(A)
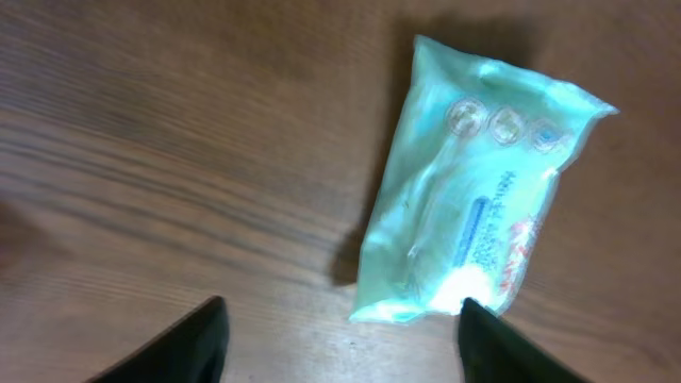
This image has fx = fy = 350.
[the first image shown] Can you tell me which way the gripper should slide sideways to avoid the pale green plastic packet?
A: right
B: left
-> B
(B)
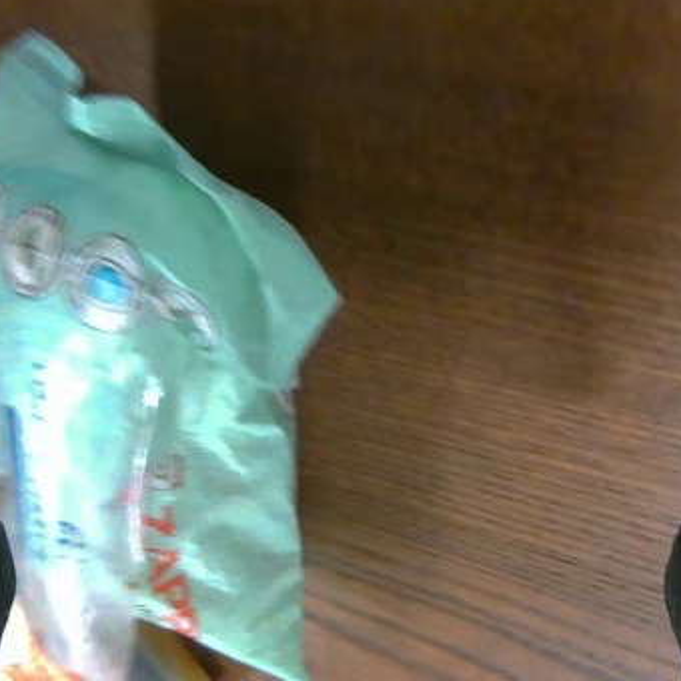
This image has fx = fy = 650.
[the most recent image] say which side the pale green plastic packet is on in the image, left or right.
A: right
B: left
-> B
